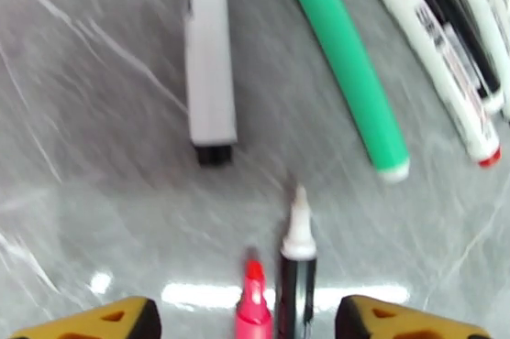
[request] When shrinking the frame from the right edge only, which survives the crop longest, the pink pen at (253, 312) or the green pen at (337, 34)?
A) the green pen B) the pink pen
[reply] B
[request] In a mirrored, selfie-style preview of this shot, which way from the pink pen at (253, 312) is the green pen at (337, 34): left or right?
A) right B) left
[reply] B
